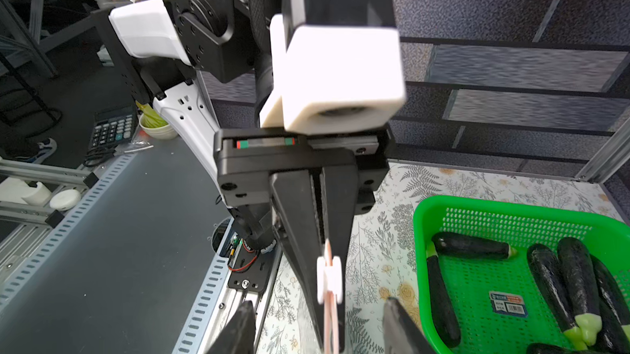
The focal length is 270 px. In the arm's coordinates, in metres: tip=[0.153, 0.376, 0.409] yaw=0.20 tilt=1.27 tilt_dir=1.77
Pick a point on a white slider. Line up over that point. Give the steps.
White slider: at (328, 278)
Where the gripper would land: (317, 341)
Offset right in the picture ≈ 0.004 m
Offset up in the picture ≈ 0.022 m
Picture right, in the arm's axes = (cos(yaw), sin(yaw)) = (cos(0.20), sin(0.20)) = (0.980, 0.199)
Picture up, in the arm's axes = (-sin(yaw), cos(yaw)) = (-0.199, 0.980)
Move = offset right × picture right + offset up × picture up = 0.004 × (0.980, 0.199) + 0.022 × (-0.199, 0.980) = (0.000, 0.022) m
Target = tip + move = (0.153, 0.376) + (0.000, 0.022) = (0.153, 0.398) m
Distance to move = √(0.000² + 0.022²) = 0.022 m
Lined up before the move (within 0.02 m)? 0.022 ≥ 0.02, so no
